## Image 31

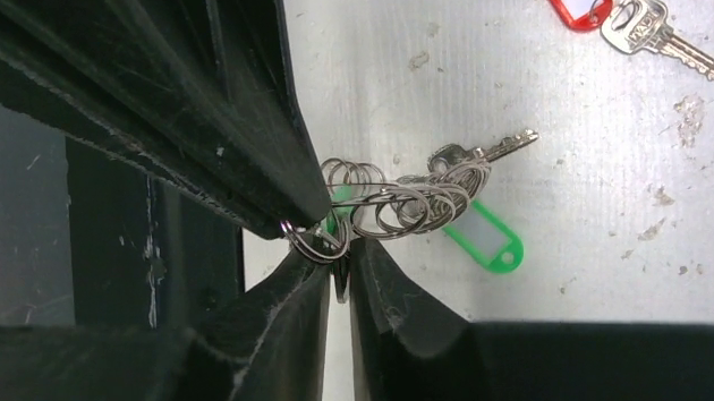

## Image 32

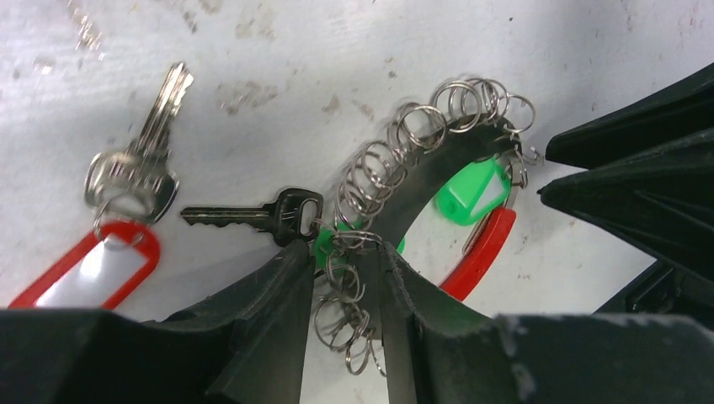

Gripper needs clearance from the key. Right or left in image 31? left
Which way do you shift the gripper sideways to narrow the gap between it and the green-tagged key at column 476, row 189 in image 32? right
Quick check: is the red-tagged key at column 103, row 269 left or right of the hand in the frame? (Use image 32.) left
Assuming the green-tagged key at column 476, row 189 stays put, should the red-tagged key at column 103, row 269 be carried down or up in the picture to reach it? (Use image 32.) up
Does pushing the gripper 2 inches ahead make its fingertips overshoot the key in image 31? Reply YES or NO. NO
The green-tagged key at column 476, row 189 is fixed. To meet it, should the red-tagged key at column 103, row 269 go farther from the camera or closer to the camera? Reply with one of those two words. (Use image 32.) farther
